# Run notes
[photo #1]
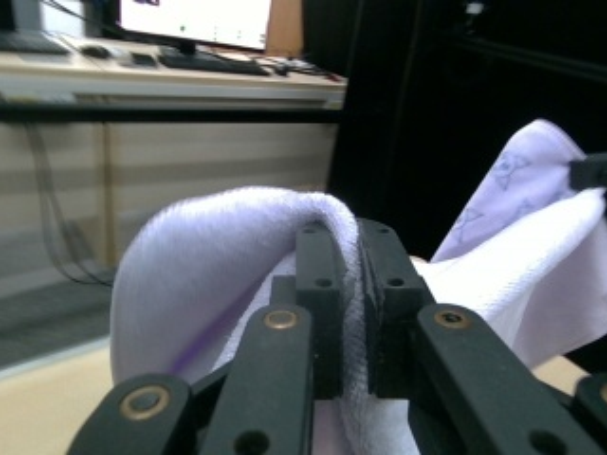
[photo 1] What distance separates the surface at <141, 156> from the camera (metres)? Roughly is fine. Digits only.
1.4
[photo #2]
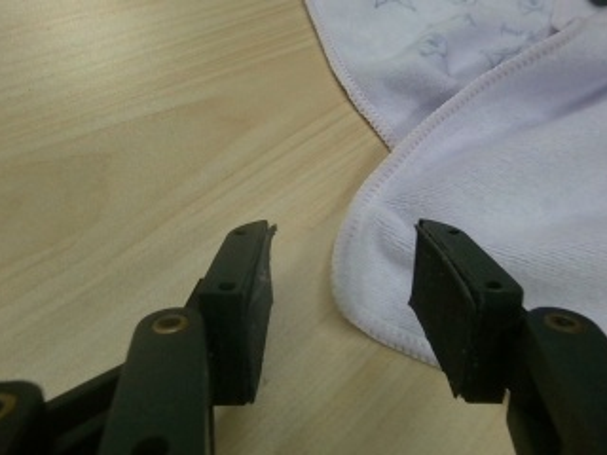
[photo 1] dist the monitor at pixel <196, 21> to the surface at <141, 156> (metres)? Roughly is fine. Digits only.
0.5
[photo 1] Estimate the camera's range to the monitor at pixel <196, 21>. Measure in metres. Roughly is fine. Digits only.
1.5
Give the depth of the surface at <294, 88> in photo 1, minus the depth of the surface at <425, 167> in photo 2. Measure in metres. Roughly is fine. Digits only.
1.2
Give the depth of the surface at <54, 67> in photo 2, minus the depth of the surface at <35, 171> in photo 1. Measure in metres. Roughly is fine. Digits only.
-1.0
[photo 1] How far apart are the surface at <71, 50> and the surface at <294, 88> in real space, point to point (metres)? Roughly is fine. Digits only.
0.7
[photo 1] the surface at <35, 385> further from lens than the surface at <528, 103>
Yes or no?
No
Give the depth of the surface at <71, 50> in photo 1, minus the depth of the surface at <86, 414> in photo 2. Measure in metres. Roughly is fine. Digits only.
1.2
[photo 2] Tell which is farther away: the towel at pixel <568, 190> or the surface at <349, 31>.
surface at <349, 31>
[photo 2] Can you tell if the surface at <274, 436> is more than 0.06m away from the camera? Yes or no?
Yes
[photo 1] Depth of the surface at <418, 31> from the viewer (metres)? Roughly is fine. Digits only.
1.2
